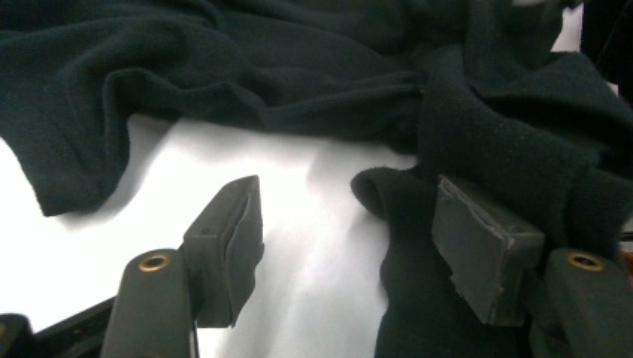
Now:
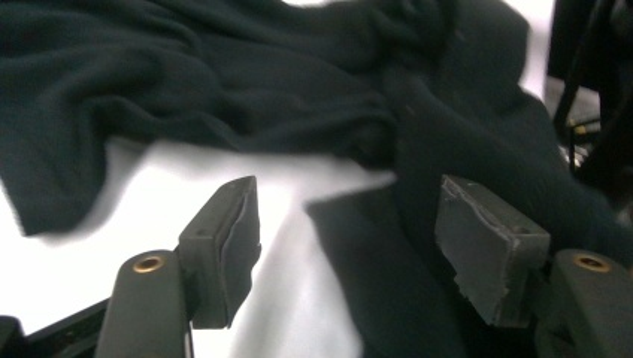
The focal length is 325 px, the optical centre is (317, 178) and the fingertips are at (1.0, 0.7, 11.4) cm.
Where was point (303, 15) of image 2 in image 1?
out of view
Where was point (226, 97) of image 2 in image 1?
[251, 72]
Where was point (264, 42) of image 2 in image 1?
[290, 20]
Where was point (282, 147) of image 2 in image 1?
[308, 128]
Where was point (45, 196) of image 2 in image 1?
[65, 175]
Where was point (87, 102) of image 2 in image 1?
[109, 74]
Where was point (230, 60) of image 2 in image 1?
[255, 37]
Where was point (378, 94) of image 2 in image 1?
[410, 76]
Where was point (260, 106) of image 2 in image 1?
[286, 83]
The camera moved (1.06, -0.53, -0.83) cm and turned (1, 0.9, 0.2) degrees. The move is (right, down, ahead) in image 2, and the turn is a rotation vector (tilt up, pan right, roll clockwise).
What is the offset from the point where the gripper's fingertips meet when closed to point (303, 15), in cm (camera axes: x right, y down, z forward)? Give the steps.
Match in image 1: out of view, so can't triangulate
Depth by eye ≈ 17.9 cm
Right of the camera = (x - centre x) * depth / focal length = (303 - 317) * 17.9 / 325 = -0.8 cm
Down from the camera = (y - centre y) * depth / focal length = (15 - 178) * 17.9 / 325 = -9.0 cm
From the fingertips = (right, down, depth) - fingertips = (-0.8, -9.0, 17.9) - (1.0, 0.7, 11.4) = (-1.8, -9.7, 6.5) cm
Would the fingertips close on that exact spot? no
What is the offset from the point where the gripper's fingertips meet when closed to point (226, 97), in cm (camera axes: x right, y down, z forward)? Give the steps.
Match in image 1: (251, 72)
Lens distortion: small
Without the rotation = (251, 72) rotated by (-1, -0.9, -0.2) degrees = (246, 78)
Parallax in x = 246 - 226 = 20 px
Pixels from centre = 246 - 317 = -71 px
Depth = (focal length * move right - pixels from centre * move ahead) / parallax = (325 * 1.06 - (-71) * (-0.83)) / 20 = (344.5 - 58.93) / 20 = 285.57 / 20 = 14.3 cm
Right of the camera = (x - centre x) * depth / focal length = (226 - 317) * 14.3 / 325 = -4.0 cm
Down from the camera = (y - centre y) * depth / focal length = (97 - 178) * 14.3 / 325 = -3.6 cm
From the fingertips = (right, down, depth) - fingertips = (-4.0, -3.6, 14.3) - (1.0, 0.7, 11.4) = (-5.0, -4.3, 2.9) cm
Would the fingertips close on that exact spot? no
